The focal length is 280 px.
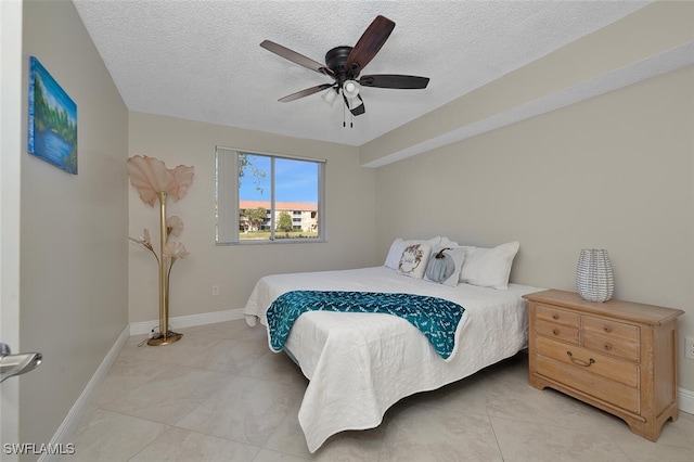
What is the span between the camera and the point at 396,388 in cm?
168

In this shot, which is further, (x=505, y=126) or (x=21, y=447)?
(x=505, y=126)

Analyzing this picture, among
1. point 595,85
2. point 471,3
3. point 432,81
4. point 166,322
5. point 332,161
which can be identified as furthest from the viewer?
point 332,161

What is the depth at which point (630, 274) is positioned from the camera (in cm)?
204

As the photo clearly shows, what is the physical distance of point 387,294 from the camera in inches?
89.7

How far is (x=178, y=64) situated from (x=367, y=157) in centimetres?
271

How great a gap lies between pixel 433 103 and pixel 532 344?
2405 millimetres

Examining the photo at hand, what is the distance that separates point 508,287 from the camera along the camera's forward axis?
2.55 metres

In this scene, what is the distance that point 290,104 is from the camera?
3.01 metres

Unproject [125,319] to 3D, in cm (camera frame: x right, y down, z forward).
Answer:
(-233, 93, 297)

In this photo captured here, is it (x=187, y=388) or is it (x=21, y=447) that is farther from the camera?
(x=187, y=388)

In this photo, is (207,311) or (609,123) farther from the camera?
(207,311)

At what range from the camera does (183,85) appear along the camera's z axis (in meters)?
2.58

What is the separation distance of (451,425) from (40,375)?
2132 mm

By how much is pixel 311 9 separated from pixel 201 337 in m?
3.16

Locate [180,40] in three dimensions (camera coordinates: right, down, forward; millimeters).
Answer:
(-1166, -1333, 1977)

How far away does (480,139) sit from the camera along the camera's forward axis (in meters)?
3.09

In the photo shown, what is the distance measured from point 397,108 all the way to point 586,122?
167cm

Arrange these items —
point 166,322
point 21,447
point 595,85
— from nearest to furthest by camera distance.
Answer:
point 21,447 → point 595,85 → point 166,322

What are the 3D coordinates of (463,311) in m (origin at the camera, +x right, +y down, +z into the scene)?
(0.81, 0.56, 1.97)

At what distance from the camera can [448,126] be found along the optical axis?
9.73 ft

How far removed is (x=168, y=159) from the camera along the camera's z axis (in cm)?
331

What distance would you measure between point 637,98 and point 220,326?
4.38m
